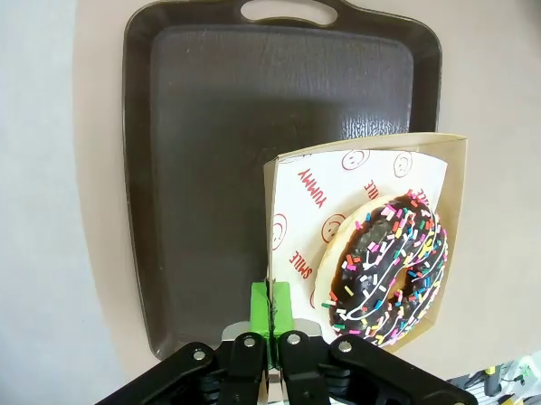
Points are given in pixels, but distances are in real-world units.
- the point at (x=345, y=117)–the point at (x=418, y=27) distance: 11.4 centimetres.
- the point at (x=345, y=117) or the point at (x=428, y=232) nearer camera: The point at (x=428, y=232).
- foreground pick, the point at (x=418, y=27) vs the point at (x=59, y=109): The point at (x=418, y=27).
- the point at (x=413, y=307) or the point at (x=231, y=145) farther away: The point at (x=231, y=145).
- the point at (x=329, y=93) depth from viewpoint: 28.7 centimetres.
